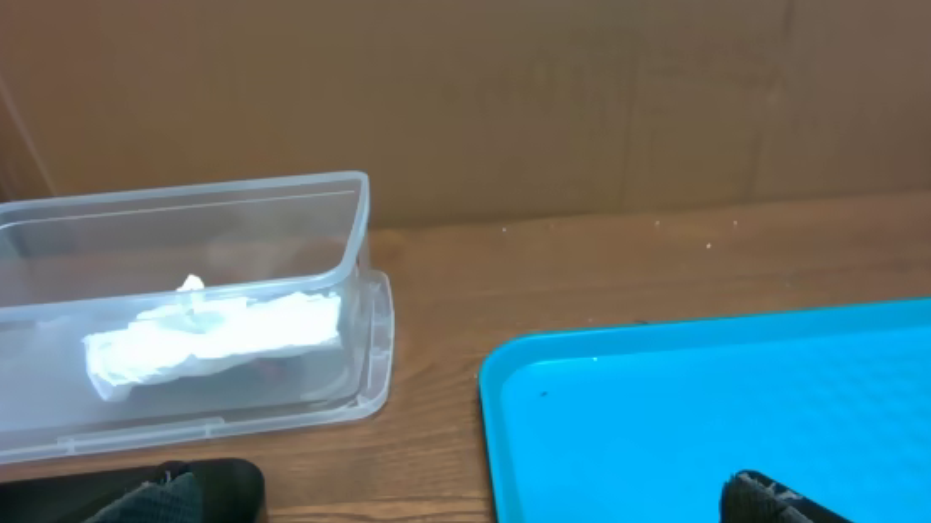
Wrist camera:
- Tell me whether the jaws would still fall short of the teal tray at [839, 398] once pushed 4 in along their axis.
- yes
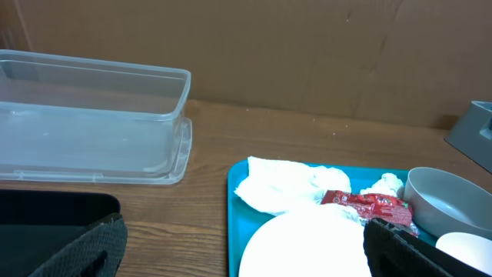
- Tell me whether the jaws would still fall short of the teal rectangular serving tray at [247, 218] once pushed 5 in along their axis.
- yes
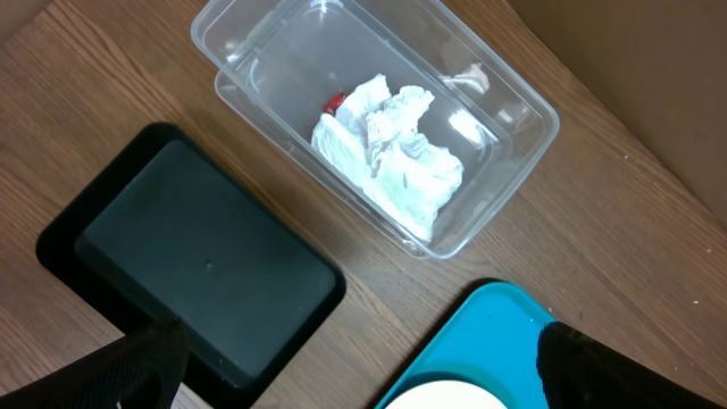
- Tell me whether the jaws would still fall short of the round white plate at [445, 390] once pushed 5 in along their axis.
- yes
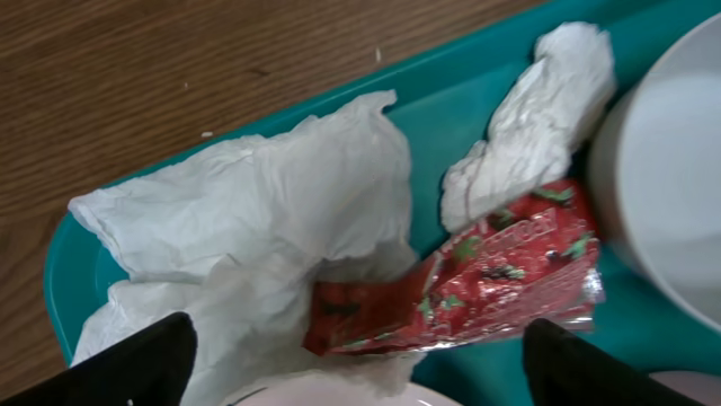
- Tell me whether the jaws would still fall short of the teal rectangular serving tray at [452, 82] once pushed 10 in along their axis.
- no
